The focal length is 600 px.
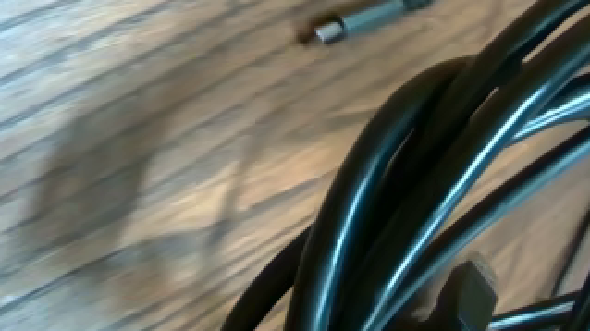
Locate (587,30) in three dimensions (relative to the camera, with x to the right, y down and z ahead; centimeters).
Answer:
(4.4, -2.0, 8.7)

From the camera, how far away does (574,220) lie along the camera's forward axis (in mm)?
272

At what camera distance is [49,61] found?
4.37 inches

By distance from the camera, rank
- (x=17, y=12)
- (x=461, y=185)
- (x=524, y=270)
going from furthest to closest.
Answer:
(x=524, y=270) → (x=17, y=12) → (x=461, y=185)

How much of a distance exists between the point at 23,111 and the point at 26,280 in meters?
0.032

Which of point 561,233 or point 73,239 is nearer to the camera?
point 73,239

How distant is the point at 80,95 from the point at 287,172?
56 millimetres

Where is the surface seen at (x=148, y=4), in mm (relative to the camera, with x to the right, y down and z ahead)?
(-29, -32, 121)

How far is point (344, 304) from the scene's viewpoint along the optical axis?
0.265 ft

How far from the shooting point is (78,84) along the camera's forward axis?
115 millimetres

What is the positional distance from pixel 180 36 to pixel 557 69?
0.076 m

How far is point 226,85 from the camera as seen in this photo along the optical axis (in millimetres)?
137

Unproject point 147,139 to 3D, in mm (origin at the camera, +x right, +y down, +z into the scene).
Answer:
(-31, -5, 126)

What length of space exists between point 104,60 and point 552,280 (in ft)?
0.743

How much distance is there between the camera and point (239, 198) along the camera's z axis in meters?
0.145

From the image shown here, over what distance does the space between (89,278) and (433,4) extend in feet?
0.402

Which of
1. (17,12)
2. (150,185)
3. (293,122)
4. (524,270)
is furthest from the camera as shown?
(524,270)

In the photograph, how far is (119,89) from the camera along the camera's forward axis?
0.396ft

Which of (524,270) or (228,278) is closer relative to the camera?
(228,278)

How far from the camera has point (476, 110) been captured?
86 millimetres

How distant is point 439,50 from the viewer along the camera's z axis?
0.185 meters

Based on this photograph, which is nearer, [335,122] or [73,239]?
[73,239]
